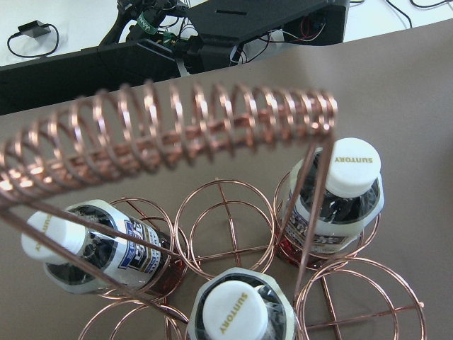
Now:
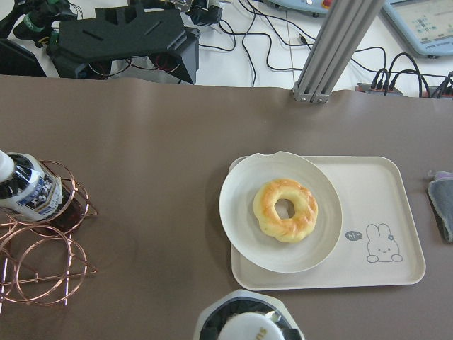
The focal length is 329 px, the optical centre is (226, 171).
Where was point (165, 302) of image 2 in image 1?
out of view
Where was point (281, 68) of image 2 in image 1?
[432, 4]
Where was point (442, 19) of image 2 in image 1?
out of view
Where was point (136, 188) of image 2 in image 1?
hidden
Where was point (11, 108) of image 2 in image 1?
[170, 119]
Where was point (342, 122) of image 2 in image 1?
out of view
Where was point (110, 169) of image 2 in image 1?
hidden
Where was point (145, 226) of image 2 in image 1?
[405, 221]
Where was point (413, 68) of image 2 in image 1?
out of view
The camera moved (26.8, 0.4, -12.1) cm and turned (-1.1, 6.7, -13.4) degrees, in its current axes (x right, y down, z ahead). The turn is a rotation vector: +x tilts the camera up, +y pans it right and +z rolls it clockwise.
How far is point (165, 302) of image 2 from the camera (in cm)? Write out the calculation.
Match in image 1: out of view, so can't triangulate
Estimated depth ≈ 47.2 cm
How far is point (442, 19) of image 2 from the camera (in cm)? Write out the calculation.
Match in image 1: out of view, so can't triangulate
Estimated depth ≈ 91.6 cm
